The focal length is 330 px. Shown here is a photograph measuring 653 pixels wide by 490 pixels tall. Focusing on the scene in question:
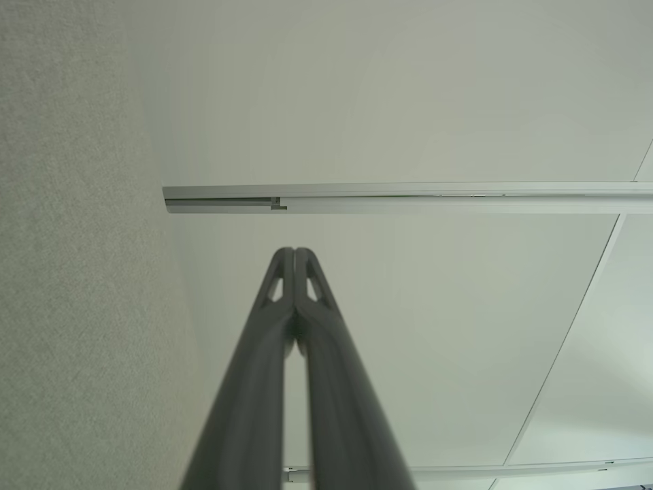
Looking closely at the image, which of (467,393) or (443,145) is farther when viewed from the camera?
(467,393)

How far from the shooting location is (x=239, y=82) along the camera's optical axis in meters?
0.583

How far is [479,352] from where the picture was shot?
93.5 cm

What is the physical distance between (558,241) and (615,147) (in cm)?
22.2

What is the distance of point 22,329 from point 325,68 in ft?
1.884

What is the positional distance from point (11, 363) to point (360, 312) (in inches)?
29.07

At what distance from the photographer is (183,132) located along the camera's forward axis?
24.34 inches

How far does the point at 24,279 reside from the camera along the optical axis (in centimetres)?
17.3

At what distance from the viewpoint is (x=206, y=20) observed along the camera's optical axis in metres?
0.532

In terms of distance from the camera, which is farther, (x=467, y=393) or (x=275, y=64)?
(x=467, y=393)

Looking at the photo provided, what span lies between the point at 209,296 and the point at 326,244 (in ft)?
1.051

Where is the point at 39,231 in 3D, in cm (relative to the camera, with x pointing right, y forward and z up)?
(-17.3, 18.4, 0.8)

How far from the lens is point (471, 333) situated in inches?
35.46

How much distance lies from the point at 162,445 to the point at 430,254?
24.94 inches

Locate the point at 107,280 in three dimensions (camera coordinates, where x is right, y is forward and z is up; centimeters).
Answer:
(-17.4, 25.2, -2.9)

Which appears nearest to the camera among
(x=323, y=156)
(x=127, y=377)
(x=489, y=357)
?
(x=127, y=377)

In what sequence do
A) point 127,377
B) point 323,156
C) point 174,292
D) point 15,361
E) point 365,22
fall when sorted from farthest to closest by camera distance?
point 323,156
point 365,22
point 174,292
point 127,377
point 15,361

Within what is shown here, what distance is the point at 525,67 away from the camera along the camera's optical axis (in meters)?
0.601

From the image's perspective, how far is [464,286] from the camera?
0.829 meters

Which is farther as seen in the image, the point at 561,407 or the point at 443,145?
the point at 561,407

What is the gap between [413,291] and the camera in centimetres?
83.0

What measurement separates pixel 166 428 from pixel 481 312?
2.512 feet

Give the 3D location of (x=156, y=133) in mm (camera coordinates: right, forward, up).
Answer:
(-330, 615, 217)
